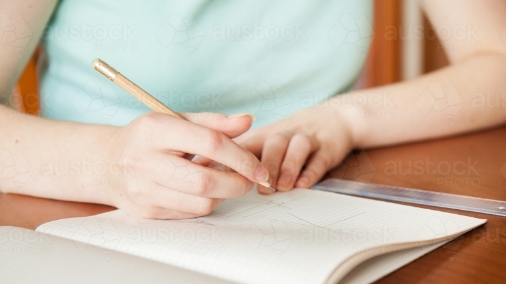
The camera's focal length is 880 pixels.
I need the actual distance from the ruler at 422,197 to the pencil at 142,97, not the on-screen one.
roughly 17.9 cm

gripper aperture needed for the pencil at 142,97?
roughly 0.6 cm

